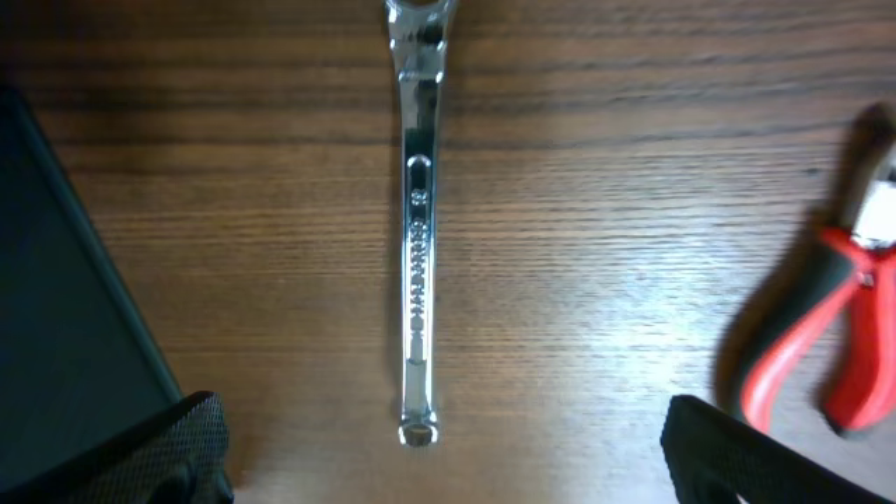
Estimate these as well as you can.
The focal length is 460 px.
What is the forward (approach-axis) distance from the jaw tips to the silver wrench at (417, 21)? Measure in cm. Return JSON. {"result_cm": 5.5}
